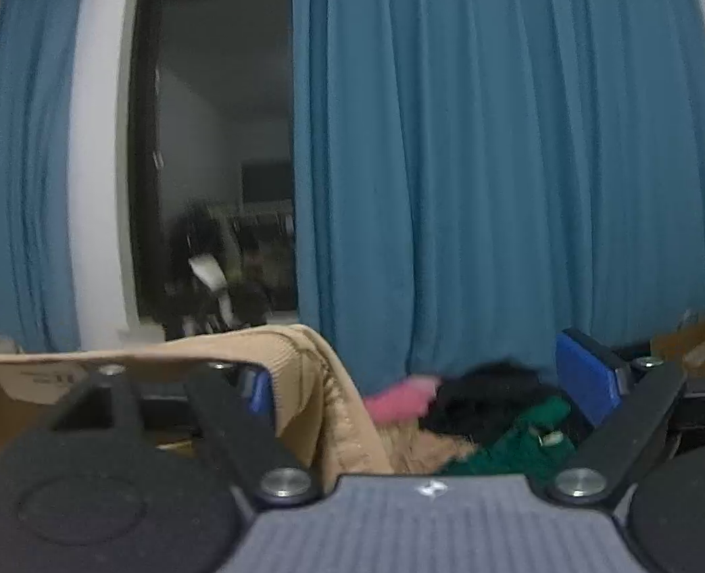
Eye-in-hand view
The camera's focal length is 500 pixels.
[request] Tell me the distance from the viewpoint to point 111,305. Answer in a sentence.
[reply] It's about 6.3 ft away.
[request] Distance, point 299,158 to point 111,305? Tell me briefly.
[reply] Approximately 3.4 ft.
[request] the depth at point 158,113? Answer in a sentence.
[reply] Its depth is about 6.3 ft.
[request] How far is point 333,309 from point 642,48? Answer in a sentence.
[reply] My estimate is 5.0 ft.
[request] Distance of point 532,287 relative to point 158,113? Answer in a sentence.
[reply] I get 5.4 ft.
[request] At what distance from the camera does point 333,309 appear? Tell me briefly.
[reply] Depth: 5.5 ft.
